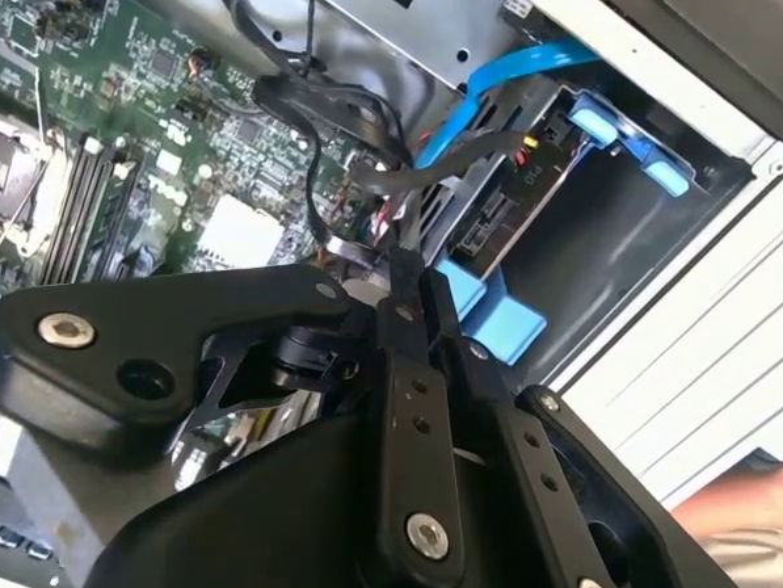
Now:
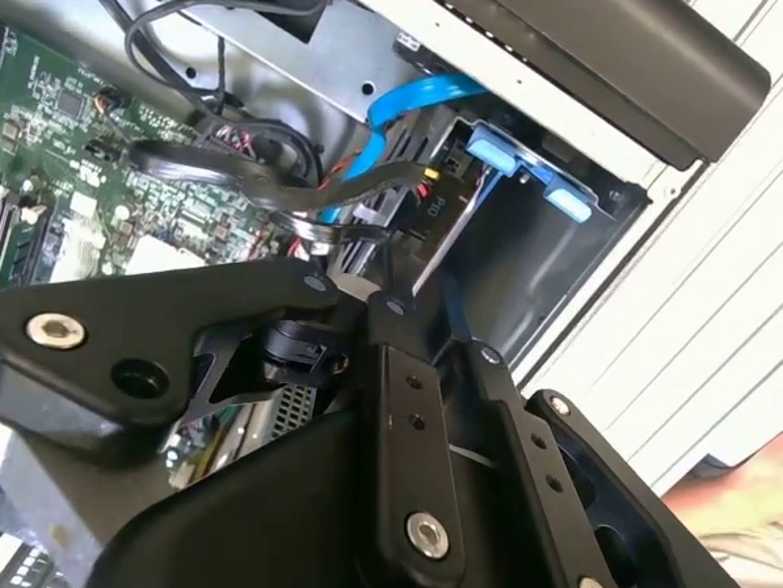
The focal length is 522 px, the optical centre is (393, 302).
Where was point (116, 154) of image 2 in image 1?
[203, 114]
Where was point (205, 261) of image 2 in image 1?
[279, 222]
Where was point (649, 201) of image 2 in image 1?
[753, 177]
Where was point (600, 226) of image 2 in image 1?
[692, 201]
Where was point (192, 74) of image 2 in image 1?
[278, 37]
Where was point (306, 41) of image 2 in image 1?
[406, 5]
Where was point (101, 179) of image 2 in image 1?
[187, 138]
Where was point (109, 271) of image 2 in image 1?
[188, 227]
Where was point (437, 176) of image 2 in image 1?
[536, 144]
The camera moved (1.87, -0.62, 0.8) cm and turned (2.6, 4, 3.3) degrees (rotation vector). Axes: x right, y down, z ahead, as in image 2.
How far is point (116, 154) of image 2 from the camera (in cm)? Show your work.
In image 1: (203, 114)
Lens distortion: small
Corrected for the turn = (203, 114) rotated by (-2.6, -4, -3.3) degrees = (154, 148)
Disparity in x = 154 − 116 = 38 px
Pixels from centre = 154 − 393 = -239 px
Depth = (focal length × move right − pixels from centre × move ahead) ÷ disparity = (522 × 1.87 − (-239) × 0.8) ÷ 38 = (976.14 − (-191.2)) ÷ 38 = 1167.34 ÷ 38 = 30.7 cm
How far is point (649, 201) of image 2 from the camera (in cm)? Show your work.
In image 1: (753, 177)
Lens distortion: small
Corrected for the turn = (753, 177) rotated by (-2.6, -4, -3.3) degrees = (692, 188)
Disparity in x = 692 − 649 = 43 px
Pixels from centre = 692 − 393 = 299 px
Depth = (focal length × move right − pixels from centre × move ahead) ÷ disparity = (522 × 1.87 − 299 × 0.8) ÷ 43 = (976.14 − 239.2) ÷ 43 = 736.94 ÷ 43 = 17.1 cm
